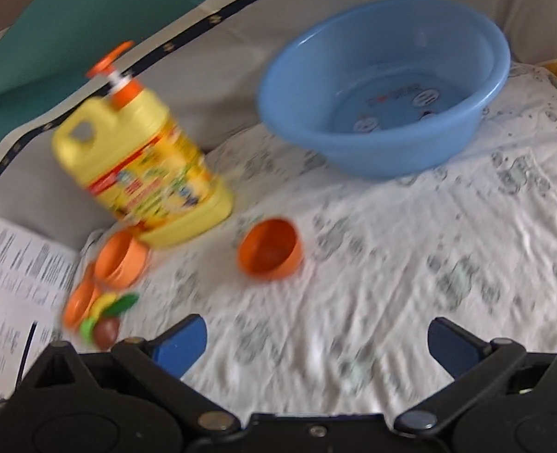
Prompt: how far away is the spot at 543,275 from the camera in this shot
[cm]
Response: 20.4 cm.

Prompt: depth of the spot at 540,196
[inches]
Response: 9.5 in.

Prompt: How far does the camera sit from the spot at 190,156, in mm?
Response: 395 mm.

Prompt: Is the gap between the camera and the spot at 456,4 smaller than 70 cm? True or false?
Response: True.

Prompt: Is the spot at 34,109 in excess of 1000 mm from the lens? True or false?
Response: False.

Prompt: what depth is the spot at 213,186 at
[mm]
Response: 425 mm.

